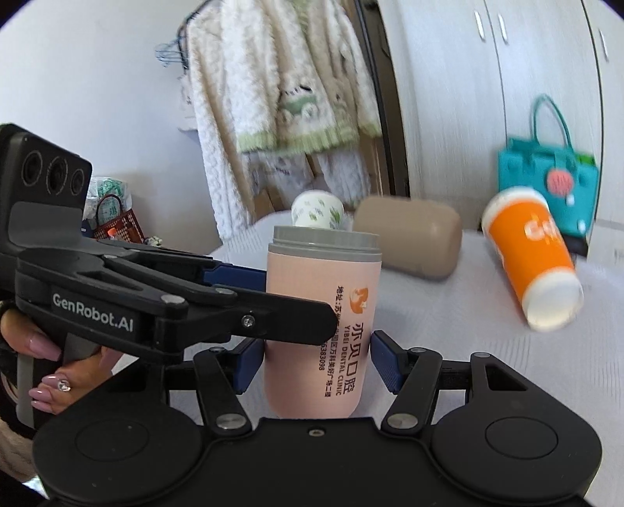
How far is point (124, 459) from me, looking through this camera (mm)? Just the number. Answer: 37
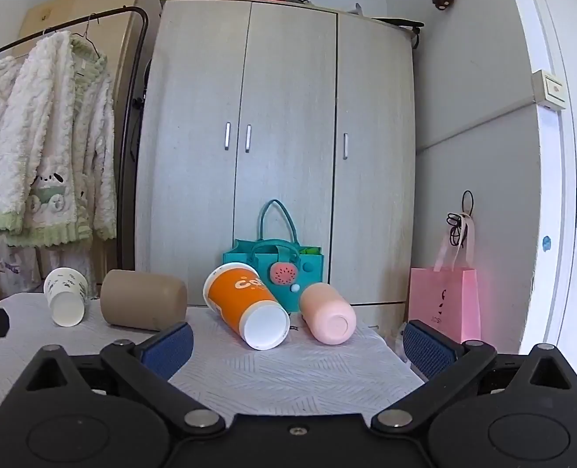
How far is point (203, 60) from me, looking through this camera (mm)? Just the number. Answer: 1053
